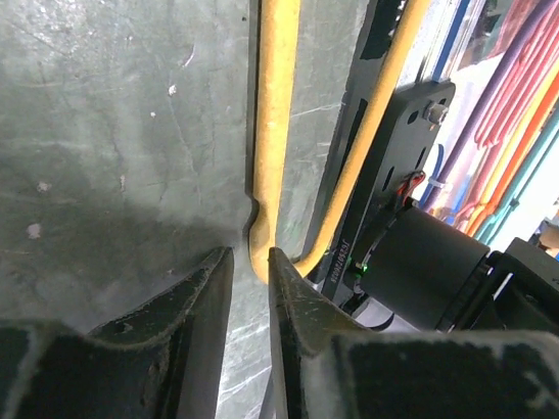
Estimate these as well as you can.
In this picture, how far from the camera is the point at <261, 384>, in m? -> 0.275
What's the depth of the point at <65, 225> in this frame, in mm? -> 91
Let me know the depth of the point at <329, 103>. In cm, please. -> 15.4
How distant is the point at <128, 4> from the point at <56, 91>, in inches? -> 0.9
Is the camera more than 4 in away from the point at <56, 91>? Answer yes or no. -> no
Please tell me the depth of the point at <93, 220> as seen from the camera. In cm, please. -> 9.7
